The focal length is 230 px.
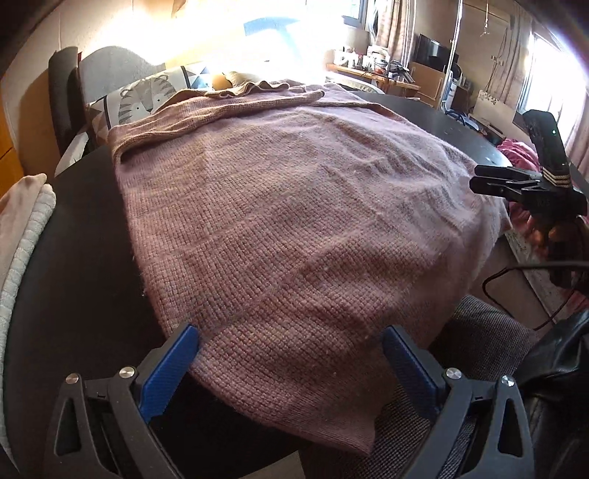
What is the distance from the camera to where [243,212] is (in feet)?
0.515

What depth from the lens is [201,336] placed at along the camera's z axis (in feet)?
0.364

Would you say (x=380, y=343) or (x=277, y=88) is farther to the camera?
(x=277, y=88)

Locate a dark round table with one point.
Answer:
(74,265)

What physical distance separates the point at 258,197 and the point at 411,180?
14.9cm

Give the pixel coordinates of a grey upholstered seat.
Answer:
(479,369)

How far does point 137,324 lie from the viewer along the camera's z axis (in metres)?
0.118

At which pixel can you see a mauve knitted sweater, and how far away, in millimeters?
(295,206), 159 millimeters

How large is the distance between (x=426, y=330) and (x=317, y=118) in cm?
27.7

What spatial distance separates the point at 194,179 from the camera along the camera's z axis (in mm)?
185

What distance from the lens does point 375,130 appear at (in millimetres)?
248

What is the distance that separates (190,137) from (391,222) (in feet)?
0.846

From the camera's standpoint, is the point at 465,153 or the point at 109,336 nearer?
the point at 109,336

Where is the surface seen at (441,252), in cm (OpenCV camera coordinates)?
(11.1, -0.1, 13.9)

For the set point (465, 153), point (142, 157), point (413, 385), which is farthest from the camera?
point (465, 153)

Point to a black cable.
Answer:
[485,285]

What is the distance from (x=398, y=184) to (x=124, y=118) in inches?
33.59

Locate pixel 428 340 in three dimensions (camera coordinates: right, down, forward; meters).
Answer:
(0.096, 0.060, 0.129)

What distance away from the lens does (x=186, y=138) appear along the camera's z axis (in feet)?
0.802

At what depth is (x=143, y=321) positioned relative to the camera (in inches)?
4.71

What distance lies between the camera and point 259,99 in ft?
1.016

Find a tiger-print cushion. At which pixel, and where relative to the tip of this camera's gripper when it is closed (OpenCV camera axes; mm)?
(144,100), offset (-517, -581, 404)
